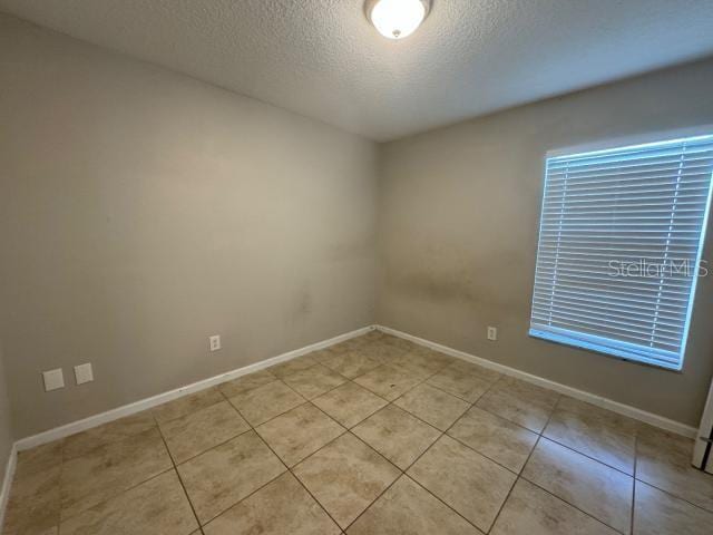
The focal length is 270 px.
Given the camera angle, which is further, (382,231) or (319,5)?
(382,231)

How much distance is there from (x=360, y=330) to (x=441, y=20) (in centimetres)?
294

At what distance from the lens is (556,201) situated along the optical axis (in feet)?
7.07

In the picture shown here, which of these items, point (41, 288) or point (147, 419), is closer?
point (41, 288)

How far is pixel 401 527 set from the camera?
118cm

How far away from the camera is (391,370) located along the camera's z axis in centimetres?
256

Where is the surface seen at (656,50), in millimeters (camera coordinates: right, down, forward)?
(1709, -1234, 1542)

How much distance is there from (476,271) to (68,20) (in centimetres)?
323

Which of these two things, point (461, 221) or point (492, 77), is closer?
point (492, 77)

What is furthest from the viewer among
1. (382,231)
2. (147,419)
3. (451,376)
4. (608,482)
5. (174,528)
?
(382,231)

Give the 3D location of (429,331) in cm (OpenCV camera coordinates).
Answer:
(82, 72, 306)

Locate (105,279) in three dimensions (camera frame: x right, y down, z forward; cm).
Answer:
(-160, 7, 173)

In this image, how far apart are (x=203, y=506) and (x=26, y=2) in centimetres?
254

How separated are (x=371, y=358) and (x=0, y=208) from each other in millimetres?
2753

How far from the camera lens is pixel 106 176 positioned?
1681 millimetres

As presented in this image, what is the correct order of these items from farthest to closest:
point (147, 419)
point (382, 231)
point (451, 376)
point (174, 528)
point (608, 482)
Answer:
point (382, 231), point (451, 376), point (147, 419), point (608, 482), point (174, 528)

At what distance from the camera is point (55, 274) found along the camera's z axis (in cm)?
158

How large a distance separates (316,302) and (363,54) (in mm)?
2161

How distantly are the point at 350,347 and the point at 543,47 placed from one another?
113 inches

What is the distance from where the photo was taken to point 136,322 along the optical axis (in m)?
1.86

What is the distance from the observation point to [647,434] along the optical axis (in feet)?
5.82

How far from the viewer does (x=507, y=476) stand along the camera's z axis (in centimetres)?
145

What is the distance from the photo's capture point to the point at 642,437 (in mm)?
1745
